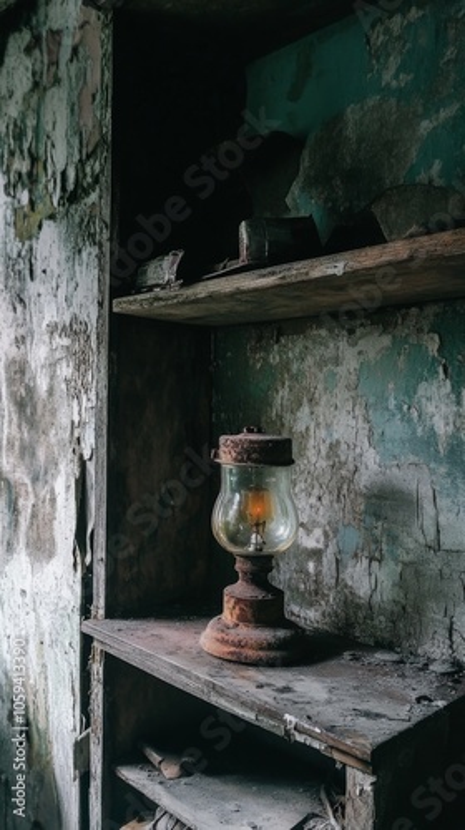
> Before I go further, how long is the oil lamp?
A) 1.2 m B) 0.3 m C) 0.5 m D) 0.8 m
B) 0.3 m
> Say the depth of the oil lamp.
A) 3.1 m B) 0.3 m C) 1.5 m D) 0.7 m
C) 1.5 m
